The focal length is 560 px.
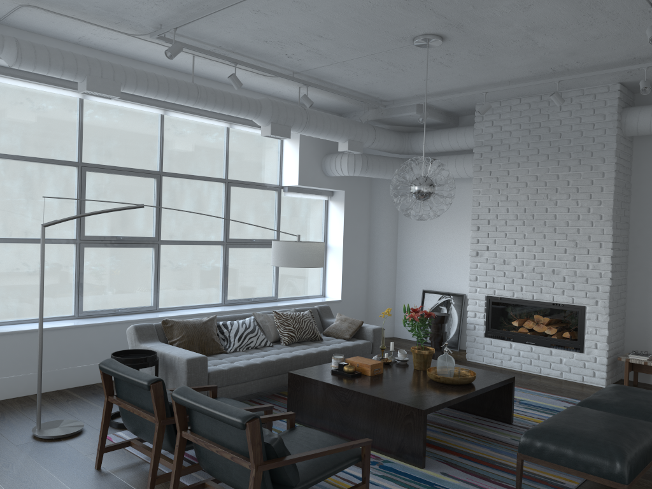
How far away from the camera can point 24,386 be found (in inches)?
198

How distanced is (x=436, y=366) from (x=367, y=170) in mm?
3339

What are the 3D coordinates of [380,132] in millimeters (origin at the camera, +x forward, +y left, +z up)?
(7465, -720, 1486)

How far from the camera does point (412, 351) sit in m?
4.80

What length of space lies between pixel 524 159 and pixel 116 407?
200 inches

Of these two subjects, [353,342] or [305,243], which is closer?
[305,243]

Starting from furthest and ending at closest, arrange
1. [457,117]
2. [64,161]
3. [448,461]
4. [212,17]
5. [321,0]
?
[457,117]
[64,161]
[212,17]
[321,0]
[448,461]

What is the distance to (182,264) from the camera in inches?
941

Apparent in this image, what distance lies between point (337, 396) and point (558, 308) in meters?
3.31

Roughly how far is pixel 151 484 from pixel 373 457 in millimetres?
1492

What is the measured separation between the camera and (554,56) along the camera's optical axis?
5173mm

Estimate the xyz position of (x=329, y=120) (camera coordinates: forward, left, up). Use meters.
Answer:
(6.73, -0.04, 1.48)

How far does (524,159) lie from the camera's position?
659 centimetres

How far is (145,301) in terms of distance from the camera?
73.2ft

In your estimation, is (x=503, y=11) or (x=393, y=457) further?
(x=503, y=11)

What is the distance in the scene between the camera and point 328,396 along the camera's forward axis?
429 cm

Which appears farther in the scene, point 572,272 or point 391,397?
point 572,272

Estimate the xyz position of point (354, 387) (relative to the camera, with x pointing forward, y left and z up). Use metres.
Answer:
(4.19, -0.21, -1.06)

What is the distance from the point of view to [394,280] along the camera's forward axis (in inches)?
337

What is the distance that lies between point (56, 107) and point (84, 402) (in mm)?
17575

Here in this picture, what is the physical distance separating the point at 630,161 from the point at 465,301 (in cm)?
270

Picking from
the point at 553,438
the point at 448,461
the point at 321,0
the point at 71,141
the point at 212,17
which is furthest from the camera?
the point at 71,141

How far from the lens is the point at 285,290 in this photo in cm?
2924
